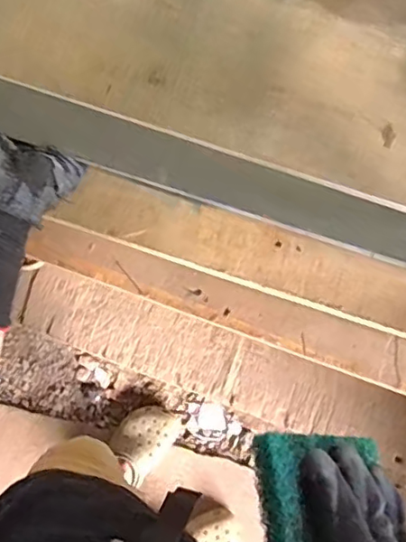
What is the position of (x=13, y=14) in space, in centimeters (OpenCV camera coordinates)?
(-19.7, -26.5, 57.1)

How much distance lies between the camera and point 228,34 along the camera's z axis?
0.580m

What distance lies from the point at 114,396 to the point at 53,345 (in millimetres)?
188

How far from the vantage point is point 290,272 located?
522mm

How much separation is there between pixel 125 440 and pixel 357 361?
31.52 inches

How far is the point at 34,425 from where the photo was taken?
50.39 inches

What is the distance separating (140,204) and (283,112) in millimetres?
167

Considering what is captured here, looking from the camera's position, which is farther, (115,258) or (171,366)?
(171,366)

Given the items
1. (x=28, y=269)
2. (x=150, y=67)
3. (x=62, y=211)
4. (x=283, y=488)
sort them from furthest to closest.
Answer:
(x=28, y=269) > (x=150, y=67) > (x=62, y=211) > (x=283, y=488)

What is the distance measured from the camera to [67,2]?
581 mm

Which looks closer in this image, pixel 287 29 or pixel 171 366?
pixel 287 29

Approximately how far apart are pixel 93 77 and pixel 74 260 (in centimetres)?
18.5

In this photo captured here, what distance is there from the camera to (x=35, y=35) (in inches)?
22.37

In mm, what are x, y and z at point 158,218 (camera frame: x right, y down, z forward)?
(-43, -50, 530)

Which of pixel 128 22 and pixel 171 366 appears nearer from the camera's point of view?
pixel 128 22

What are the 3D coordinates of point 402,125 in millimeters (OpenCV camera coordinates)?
(190, -139, 561)

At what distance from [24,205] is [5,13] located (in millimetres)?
361

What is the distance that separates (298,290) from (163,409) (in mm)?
843

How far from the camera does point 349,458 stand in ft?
1.120

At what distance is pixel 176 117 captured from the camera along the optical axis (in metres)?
0.554

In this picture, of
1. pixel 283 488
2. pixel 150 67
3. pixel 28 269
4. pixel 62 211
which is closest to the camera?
pixel 283 488

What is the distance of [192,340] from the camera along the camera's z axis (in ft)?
4.315

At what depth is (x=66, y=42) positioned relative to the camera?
0.570 metres
